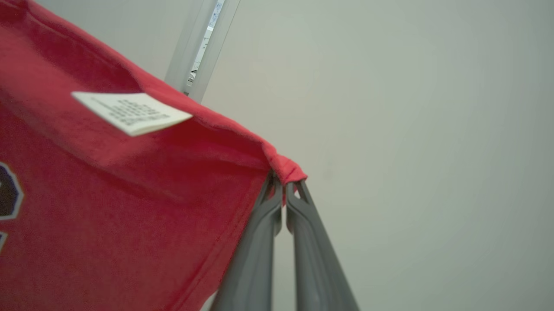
(1) Give me the range from the camera to the point at (423,146).
Solution: Roughly 445 millimeters from the viewpoint.
(2) Camera-to-point at (393,267) range?
Solution: Roughly 459 millimeters from the viewpoint.
(3) Along the viewing direction, how far away is the point at (382,195)?
Solution: Looks like 451 millimeters.
(4) Estimate the camera's range to the point at (289,284).
Solution: The camera is 457 millimeters from the point at (289,284).
(5) How far is the point at (428,200) from me, looking through this camera?
Solution: Its depth is about 452 millimeters.
(6) Tell me the distance from the camera to the point at (477,270).
Solution: The camera is 461 millimeters from the point at (477,270).
(7) how far away is the point at (461,252) from the camera in this shot
Solution: Close to 458 millimeters.
